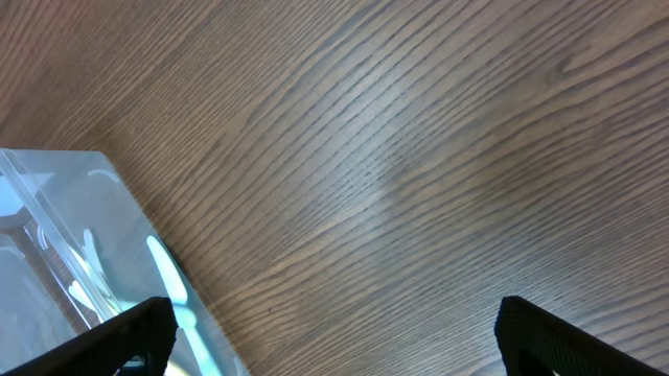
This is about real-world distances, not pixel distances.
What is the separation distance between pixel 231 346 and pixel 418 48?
327 millimetres

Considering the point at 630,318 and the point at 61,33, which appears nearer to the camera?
the point at 630,318

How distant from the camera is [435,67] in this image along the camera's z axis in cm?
24.9

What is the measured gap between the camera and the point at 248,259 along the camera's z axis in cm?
32.2

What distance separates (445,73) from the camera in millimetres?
248

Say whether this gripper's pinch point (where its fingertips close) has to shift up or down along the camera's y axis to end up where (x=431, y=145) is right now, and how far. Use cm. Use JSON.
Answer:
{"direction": "up", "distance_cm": 6.6}

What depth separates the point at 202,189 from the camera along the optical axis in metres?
0.32

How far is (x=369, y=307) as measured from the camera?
296mm

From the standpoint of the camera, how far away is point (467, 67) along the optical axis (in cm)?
24.3

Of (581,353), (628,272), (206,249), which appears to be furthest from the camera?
(206,249)

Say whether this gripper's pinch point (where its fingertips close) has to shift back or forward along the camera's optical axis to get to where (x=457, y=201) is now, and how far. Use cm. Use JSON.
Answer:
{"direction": "forward", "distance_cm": 16.6}

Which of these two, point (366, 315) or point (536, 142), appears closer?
point (536, 142)

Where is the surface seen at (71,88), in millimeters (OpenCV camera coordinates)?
(-267, -101, 345)

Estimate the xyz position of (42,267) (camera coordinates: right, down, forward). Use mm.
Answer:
(-346, 97, 401)

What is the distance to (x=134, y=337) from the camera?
0.251ft

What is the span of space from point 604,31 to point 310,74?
7.96 inches

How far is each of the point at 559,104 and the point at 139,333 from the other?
0.27 metres

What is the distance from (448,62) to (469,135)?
5.5cm

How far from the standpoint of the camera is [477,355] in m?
0.28

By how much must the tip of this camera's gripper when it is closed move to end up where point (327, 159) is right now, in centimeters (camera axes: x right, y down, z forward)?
(-0.3, -5.8, 18.9)

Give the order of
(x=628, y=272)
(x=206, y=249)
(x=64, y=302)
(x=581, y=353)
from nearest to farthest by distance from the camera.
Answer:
(x=581, y=353)
(x=628, y=272)
(x=206, y=249)
(x=64, y=302)

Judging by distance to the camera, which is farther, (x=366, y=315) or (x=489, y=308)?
(x=366, y=315)

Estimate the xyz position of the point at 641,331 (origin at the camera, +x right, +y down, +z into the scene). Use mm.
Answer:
(222, 104, 241)

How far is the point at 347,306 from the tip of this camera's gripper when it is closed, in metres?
0.22

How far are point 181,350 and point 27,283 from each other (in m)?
0.23

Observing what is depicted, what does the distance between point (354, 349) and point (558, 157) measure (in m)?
0.23

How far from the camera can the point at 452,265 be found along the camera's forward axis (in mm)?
270
